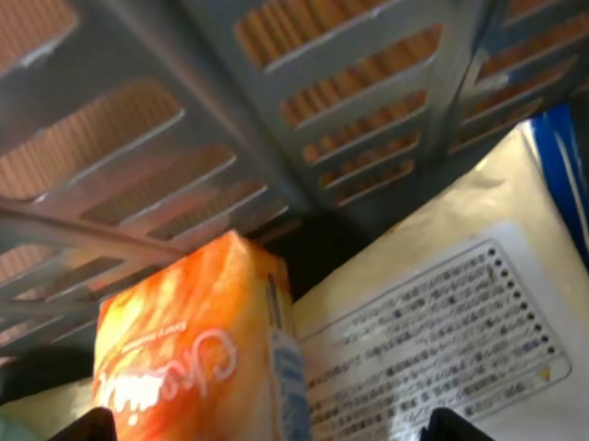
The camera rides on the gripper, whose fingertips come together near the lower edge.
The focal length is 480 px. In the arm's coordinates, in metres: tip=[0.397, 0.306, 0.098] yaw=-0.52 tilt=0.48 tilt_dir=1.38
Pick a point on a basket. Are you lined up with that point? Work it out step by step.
Basket: pixel (160, 104)
Spot straight below the gripper: (262, 433)
Gap right in the picture ≈ -0.004 m
Gap up in the picture ≈ 0.052 m
Picture right, in the arm's axes = (cos(yaw), sin(yaw)) = (cos(-0.52), sin(-0.52)) = (0.868, -0.497)
Picture up, in the arm's axes = (-sin(yaw), cos(yaw)) = (0.497, 0.868)
Move = gap right × picture right + gap up × picture up = -0.004 × (0.868, -0.497) + 0.052 × (0.497, 0.868) = (0.022, 0.047) m
Target = tip + move = (0.397, 0.306) + (0.022, 0.047) = (0.419, 0.353) m
Distance to move = √(0.022² + 0.047²) = 0.052 m
Lined up (within 0.02 m)? 0.052 ≥ 0.02, so no
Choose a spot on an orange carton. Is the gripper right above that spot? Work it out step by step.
Orange carton: pixel (181, 372)
Spot straight below the gripper: (262, 433)
Gap right in the picture ≈ -0.019 m
Gap up in the picture ≈ 0.010 m
Picture right, in the arm's axes = (cos(yaw), sin(yaw)) = (cos(-0.52), sin(-0.52)) = (0.868, -0.497)
Picture up, in the arm's axes = (-sin(yaw), cos(yaw)) = (0.497, 0.868)
Move = gap right × picture right + gap up × picture up = -0.019 × (0.868, -0.497) + 0.010 × (0.497, 0.868) = (-0.012, 0.018) m
Target = tip + move = (0.397, 0.306) + (-0.012, 0.018) = (0.385, 0.324) m
Distance to move = √((-0.012)² + 0.018²) = 0.022 m
Lined up (within 0.02 m)? 0.022 ≥ 0.02, so no
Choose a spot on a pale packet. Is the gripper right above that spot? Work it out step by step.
Pale packet: pixel (455, 355)
Spot straight below the gripper: (262, 433)
Gap right in the picture ≈ 0.041 m
Gap up in the picture ≈ 0.013 m
Picture right, in the arm's axes = (cos(yaw), sin(yaw)) = (cos(-0.52), sin(-0.52)) = (0.868, -0.497)
Picture up, in the arm's axes = (-sin(yaw), cos(yaw)) = (0.497, 0.868)
Move = gap right × picture right + gap up × picture up = 0.041 × (0.868, -0.497) + 0.013 × (0.497, 0.868) = (0.042, -0.009) m
Target = tip + move = (0.397, 0.306) + (0.042, -0.009) = (0.439, 0.297) m
Distance to move = √(0.042² + (-0.009)²) = 0.043 m
Lined up (within 0.02 m)? 0.043 ≥ 0.02, so no
